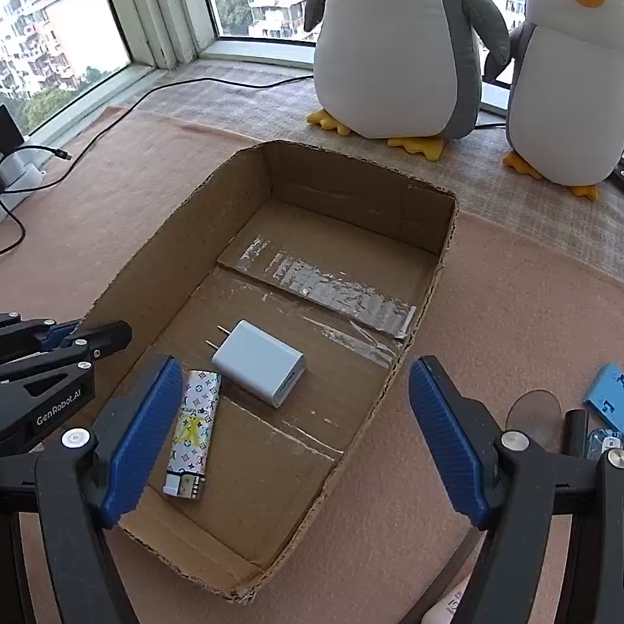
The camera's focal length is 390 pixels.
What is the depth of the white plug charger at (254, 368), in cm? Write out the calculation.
True size ≈ 3.6 cm
Edge pixels: (243, 388), (274, 337)
Size in the image = √((274 − 243)² + (388 − 337)²) = 60 px
Depth = focal length × true size ÷ size in the image = 390 × 3.6 ÷ 60 = 23.4 cm
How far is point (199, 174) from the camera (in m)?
0.389
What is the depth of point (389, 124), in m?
0.357
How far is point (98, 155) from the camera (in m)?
0.457
